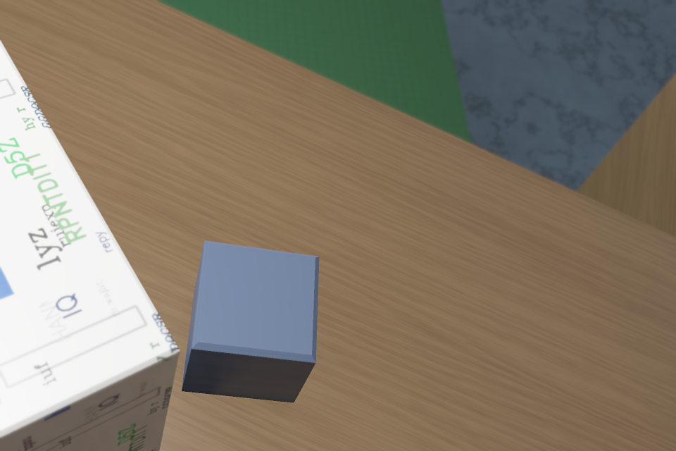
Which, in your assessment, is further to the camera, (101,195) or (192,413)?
(101,195)

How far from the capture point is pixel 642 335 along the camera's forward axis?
266 mm

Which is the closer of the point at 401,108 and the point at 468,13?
the point at 401,108

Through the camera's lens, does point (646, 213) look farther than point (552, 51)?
No

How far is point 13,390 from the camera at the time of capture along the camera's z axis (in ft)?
0.439

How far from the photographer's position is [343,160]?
0.275 m

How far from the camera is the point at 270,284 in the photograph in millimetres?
209

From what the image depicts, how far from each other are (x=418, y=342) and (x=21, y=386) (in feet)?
0.440

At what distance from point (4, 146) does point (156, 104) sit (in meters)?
0.114

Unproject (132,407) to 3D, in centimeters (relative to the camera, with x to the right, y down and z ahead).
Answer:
(-3.8, 3.4, 15.5)

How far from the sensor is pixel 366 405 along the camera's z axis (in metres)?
0.231

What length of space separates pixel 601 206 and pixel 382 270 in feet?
0.293

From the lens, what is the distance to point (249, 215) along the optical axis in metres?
0.255

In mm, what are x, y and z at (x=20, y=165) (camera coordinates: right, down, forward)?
(-60, -11, 156)

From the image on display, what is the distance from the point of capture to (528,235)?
0.277 m

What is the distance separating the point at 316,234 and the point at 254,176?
0.090 ft

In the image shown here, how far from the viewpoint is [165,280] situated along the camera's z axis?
23.6 centimetres
